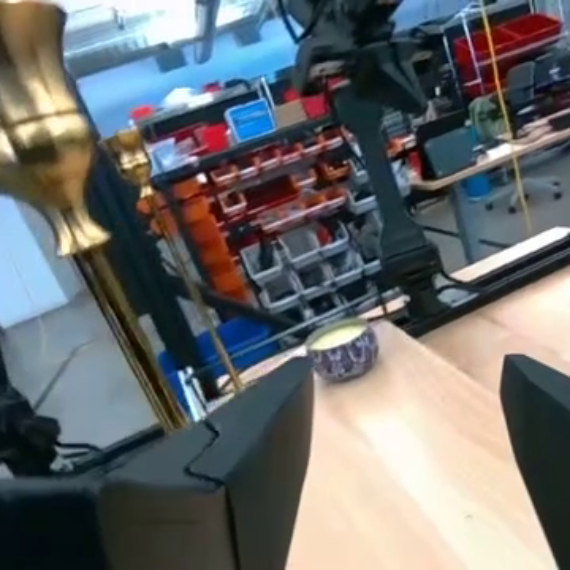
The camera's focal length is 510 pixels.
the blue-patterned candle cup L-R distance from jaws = 0.023 m left
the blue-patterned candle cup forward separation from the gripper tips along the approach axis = 0.285 m
